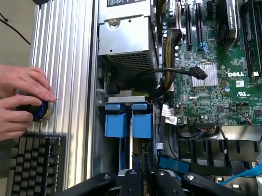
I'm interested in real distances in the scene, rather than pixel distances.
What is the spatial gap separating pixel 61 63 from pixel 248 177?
17.17 inches

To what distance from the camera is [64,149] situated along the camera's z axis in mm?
367

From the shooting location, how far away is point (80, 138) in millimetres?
369

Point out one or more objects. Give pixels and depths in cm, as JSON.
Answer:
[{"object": "blue-framed disk", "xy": [143, 123], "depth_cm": 18.2}]

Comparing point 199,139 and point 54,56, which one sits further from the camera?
point 54,56

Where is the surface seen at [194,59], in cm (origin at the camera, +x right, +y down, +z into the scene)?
(12.6, -7.9, 31.6)

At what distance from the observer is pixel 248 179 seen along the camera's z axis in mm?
198

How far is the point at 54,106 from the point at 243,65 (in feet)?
1.372

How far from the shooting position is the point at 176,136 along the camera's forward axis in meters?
0.308

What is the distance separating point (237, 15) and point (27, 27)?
1882mm

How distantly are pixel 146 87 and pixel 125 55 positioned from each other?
4.72 inches

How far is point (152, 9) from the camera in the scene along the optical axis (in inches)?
8.48

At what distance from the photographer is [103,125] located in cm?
20.7

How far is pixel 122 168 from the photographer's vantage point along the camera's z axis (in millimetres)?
203

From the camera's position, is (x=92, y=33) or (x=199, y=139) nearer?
(x=92, y=33)

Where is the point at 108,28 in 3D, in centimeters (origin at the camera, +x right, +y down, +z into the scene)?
(-2.8, -9.0, 20.1)

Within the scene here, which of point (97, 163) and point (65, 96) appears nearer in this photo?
point (97, 163)

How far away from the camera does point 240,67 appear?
0.966 feet
